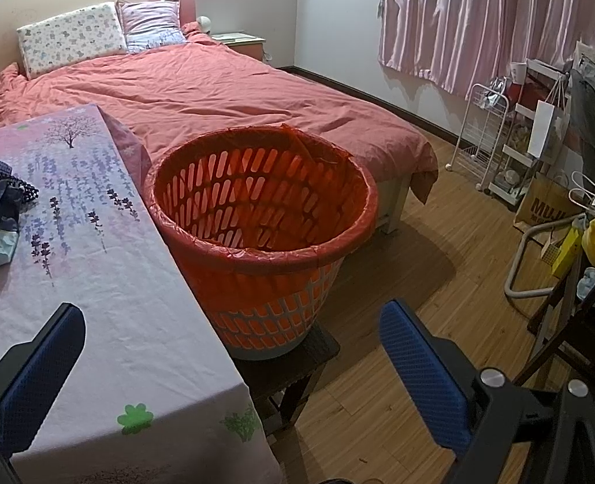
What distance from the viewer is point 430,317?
46.12 inches

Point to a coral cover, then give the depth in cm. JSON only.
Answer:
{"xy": [212, 93], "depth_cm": 132.3}

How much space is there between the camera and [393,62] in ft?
7.617

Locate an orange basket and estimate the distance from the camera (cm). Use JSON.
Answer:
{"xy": [261, 226], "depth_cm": 59.5}

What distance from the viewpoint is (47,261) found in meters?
0.255

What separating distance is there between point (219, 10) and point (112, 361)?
2860 millimetres

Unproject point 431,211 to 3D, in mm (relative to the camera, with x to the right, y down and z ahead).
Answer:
(656, -133, 1644)

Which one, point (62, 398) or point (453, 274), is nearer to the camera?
point (62, 398)

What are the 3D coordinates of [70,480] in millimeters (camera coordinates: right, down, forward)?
(-139, 168, 163)

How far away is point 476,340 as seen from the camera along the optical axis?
1109mm

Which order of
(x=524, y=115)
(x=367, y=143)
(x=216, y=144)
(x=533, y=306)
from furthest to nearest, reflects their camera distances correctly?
1. (x=524, y=115)
2. (x=533, y=306)
3. (x=367, y=143)
4. (x=216, y=144)

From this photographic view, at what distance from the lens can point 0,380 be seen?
56 mm

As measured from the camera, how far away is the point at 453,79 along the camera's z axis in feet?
6.531

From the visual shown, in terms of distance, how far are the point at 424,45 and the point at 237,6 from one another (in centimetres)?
151.1

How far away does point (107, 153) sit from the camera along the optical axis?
0.401m

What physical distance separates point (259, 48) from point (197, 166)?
2.304m

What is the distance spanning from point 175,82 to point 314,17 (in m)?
1.916

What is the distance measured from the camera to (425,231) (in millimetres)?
1528

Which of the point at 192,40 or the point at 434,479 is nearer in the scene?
the point at 434,479
